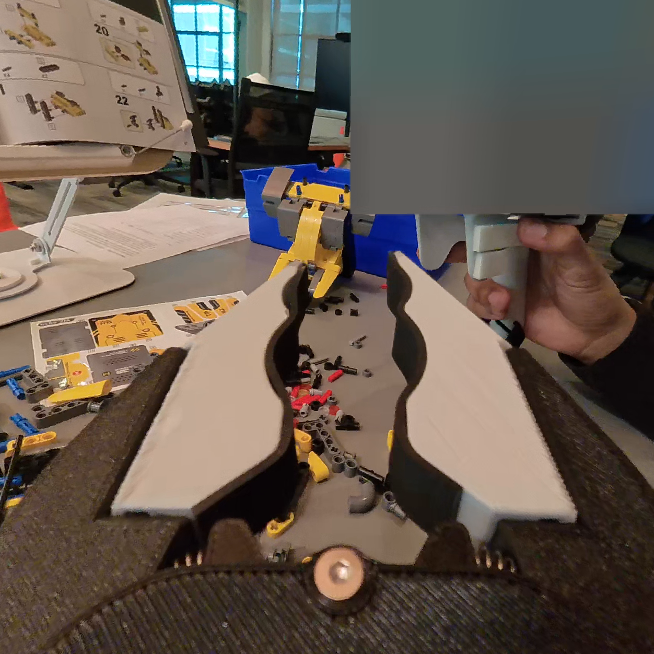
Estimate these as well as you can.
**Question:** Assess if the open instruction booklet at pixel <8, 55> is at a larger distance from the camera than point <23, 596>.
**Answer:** yes

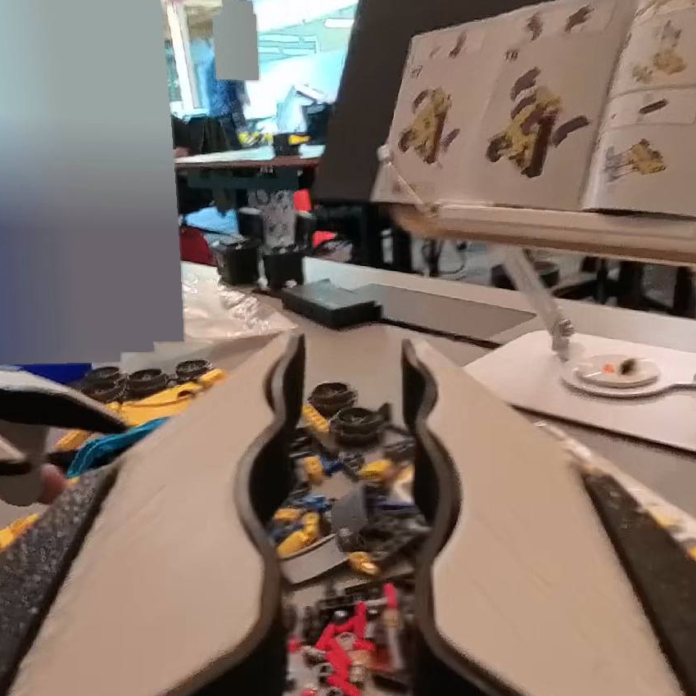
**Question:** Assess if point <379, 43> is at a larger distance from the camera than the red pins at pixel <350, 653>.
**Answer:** yes

